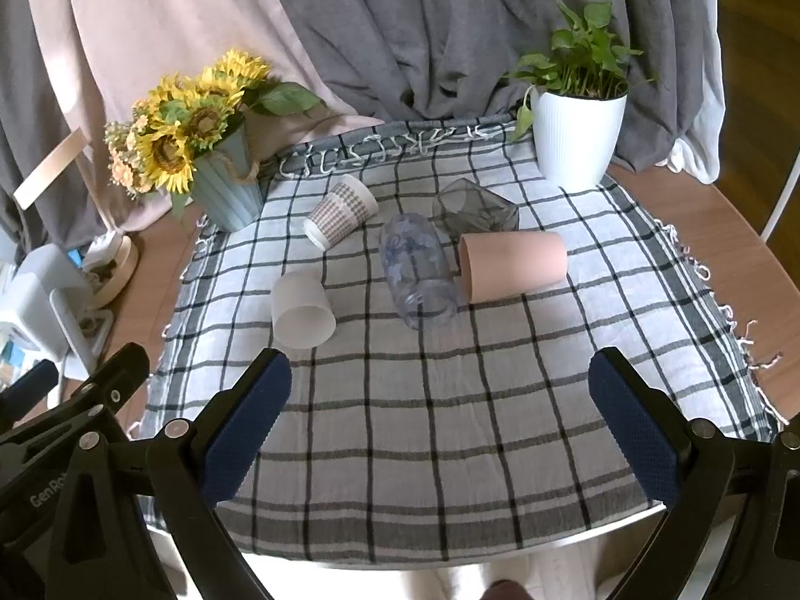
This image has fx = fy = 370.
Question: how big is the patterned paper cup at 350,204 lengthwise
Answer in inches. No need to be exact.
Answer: I'd guess 4 in.

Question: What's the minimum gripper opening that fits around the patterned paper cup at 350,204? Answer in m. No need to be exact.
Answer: 0.06 m

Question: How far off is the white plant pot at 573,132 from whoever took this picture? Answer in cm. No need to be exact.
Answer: It's 44 cm away.

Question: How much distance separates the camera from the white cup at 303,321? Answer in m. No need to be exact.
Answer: Its depth is about 0.36 m.

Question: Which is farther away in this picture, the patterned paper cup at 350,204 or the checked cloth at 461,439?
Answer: The patterned paper cup is the more distant one.

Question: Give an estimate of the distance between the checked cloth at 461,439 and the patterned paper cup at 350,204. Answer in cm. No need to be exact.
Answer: Best guess: 32 cm.

